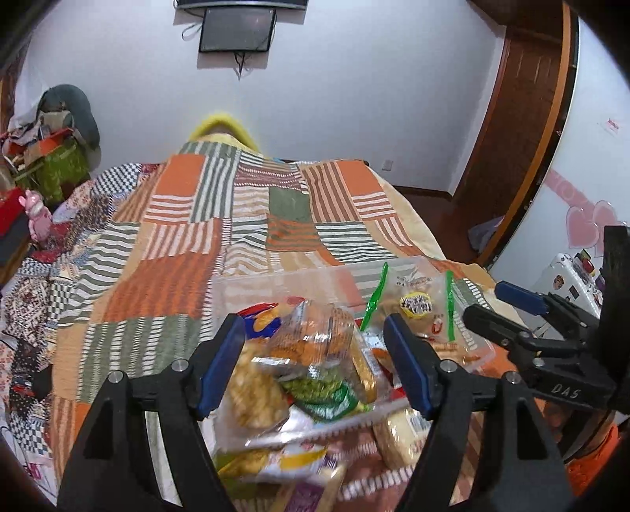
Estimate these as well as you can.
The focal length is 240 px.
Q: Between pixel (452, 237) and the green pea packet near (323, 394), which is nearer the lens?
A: The green pea packet near (323, 394) is closer to the camera.
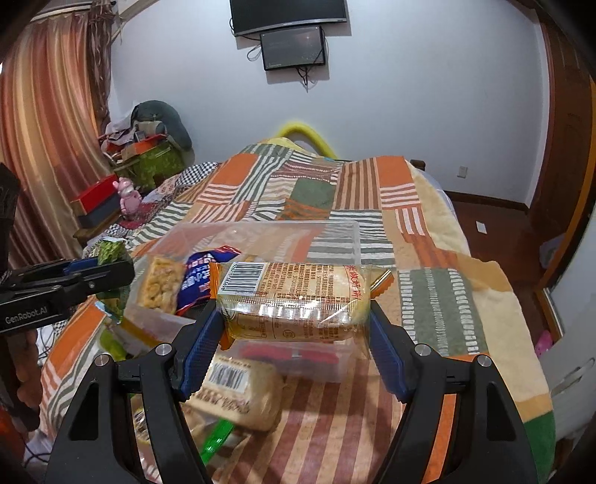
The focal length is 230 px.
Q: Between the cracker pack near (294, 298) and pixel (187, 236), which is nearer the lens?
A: The cracker pack near (294, 298) is closer to the camera.
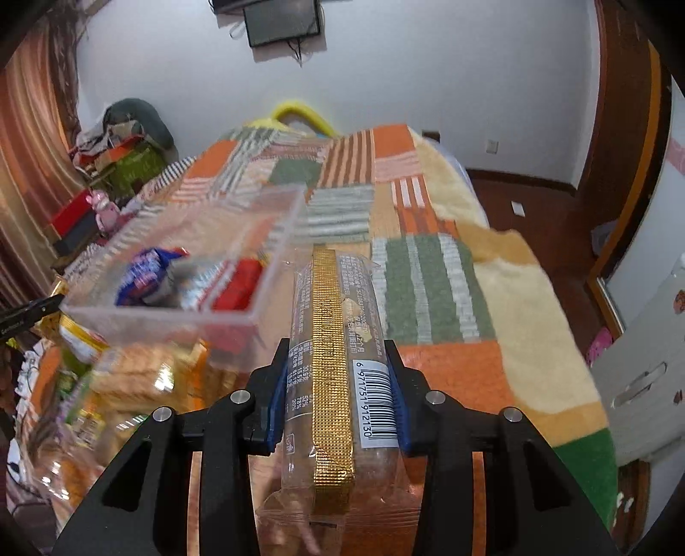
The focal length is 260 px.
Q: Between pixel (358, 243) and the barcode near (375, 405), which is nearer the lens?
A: The barcode near (375, 405) is closer to the camera.
